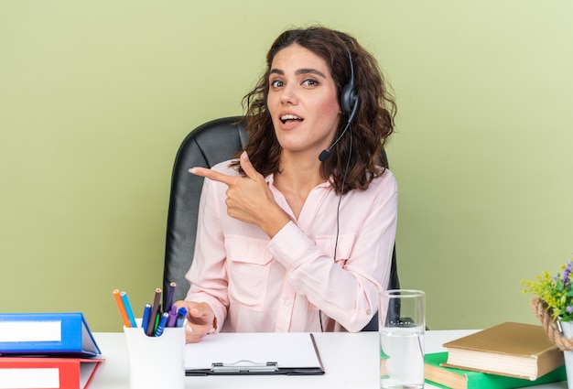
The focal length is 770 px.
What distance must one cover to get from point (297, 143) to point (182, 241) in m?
0.42

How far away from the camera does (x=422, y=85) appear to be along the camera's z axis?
2.29m

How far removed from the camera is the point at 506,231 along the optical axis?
2330 millimetres

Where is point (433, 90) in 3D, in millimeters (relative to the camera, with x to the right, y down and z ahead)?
(438, -311, 2289)

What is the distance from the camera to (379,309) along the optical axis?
1017 mm

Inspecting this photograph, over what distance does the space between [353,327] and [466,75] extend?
1.04 metres

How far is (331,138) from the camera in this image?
185 centimetres

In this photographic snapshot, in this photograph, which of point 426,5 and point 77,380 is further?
point 426,5

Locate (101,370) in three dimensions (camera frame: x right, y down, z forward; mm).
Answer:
(-280, 266, 1161)

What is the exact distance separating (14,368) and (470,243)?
5.30 ft

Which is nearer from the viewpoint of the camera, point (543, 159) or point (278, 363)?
point (278, 363)

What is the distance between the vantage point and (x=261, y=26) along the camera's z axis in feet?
7.36

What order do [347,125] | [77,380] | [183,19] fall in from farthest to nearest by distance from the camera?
[183,19]
[347,125]
[77,380]

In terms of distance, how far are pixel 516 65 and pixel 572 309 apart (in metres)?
1.43

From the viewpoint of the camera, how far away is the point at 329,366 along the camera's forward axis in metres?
1.18

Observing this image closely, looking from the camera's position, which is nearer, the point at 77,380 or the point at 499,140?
the point at 77,380

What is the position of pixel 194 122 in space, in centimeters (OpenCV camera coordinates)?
(-27, -21, 224)

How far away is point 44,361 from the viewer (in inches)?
39.6

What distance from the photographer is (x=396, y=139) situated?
2.30 m

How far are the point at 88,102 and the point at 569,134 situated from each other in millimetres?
1425

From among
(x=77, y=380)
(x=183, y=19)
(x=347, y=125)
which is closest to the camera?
(x=77, y=380)

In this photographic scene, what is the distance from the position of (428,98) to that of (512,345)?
131cm

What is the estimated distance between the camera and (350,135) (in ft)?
6.20
